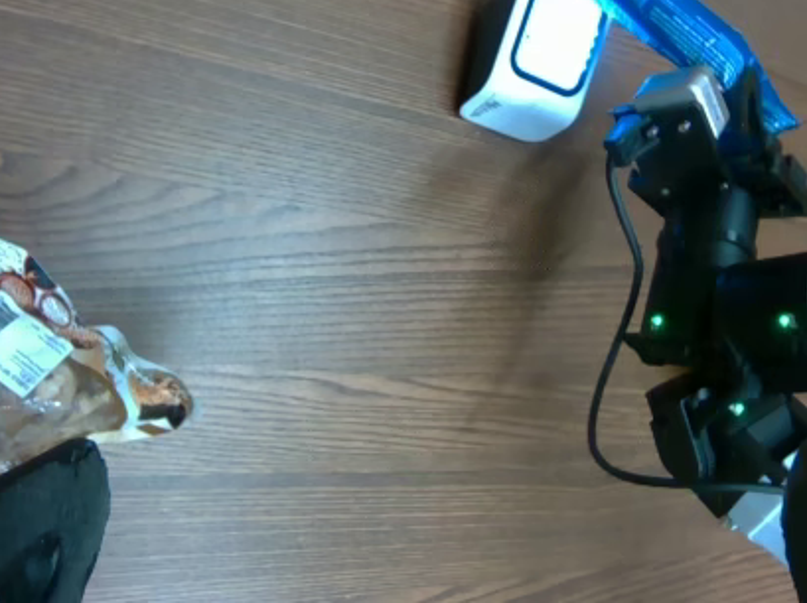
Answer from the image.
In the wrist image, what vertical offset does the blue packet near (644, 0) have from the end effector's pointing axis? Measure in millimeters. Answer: Shift 33 mm up to line up.
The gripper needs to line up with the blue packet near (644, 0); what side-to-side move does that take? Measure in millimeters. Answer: About 144 mm to the right.
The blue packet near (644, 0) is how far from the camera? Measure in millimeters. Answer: That's 442 mm.
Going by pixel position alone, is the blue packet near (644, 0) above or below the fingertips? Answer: In the photo, the blue packet near (644, 0) is above the fingertips.
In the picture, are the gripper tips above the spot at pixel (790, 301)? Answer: No.
